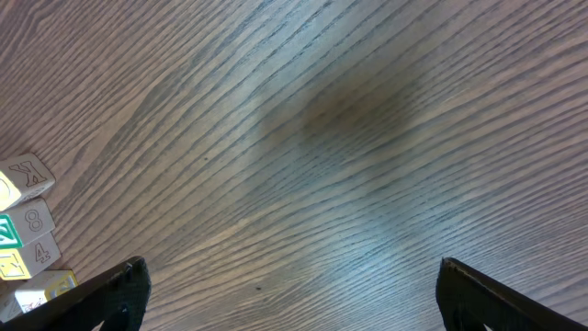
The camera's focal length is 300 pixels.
Q: Would you say the cream cube located at [28, 260] is less than 20 centimeters from the gripper's fingertips?
A: No.
Q: lateral delta fingertips to the pale wooden block located at [28, 178]
(in centimetres)
A: 20.8 to the left
Q: Along the approach direction, how far must the gripper still advance to reach the pale wooden block located at [28, 178], in centimetres? Just the number.
A: 13.3
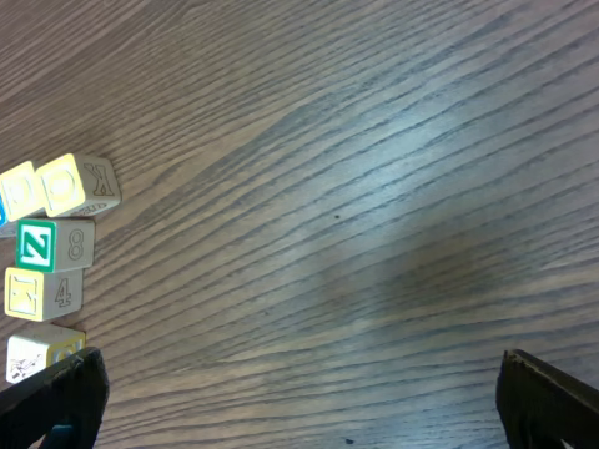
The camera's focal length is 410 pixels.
Q: Would you say the pale wooden block located at [41, 293] is less than 45 centimeters from the gripper's fingertips?
A: Yes.
Q: lateral delta fingertips to the yellow-faced cube located at [46, 343]
(in centimetres)
A: 15.3 to the left
Q: Along the approach direction, how far must the gripper still advance to reach the yellow-faced cube located at [46, 343], in centimetres? Just the number.
A: 11.6
